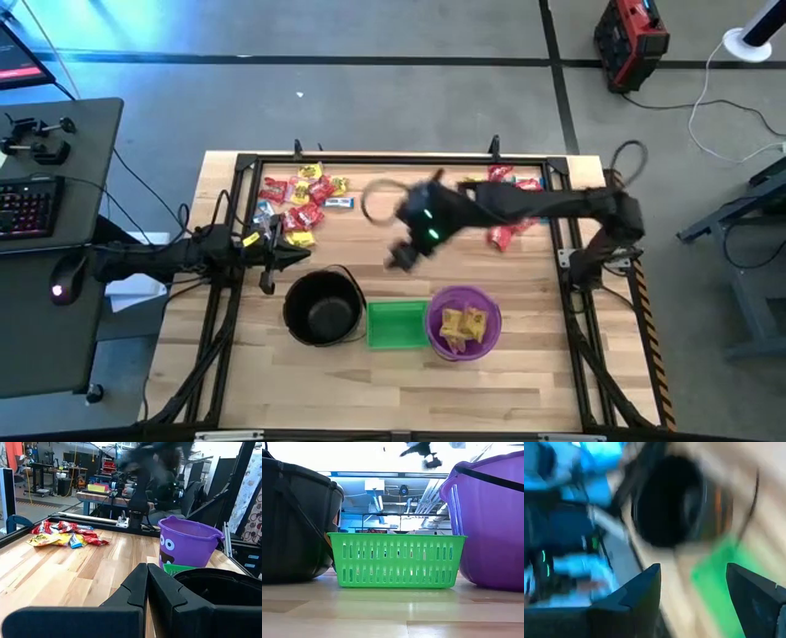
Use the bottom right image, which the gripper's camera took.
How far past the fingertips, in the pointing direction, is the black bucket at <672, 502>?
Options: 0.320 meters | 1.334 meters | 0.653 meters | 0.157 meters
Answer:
0.320 meters
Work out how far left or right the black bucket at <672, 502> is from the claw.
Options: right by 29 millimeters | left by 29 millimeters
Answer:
left by 29 millimeters
